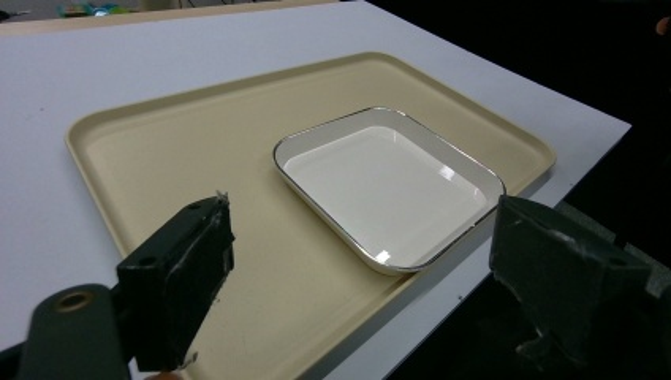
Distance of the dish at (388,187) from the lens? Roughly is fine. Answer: about 12 inches
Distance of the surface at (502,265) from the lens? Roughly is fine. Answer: about 4 inches
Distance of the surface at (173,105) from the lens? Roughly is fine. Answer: about 13 inches
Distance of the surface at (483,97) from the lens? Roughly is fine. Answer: about 17 inches
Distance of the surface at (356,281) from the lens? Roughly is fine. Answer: about 9 inches
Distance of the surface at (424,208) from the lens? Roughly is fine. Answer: about 11 inches
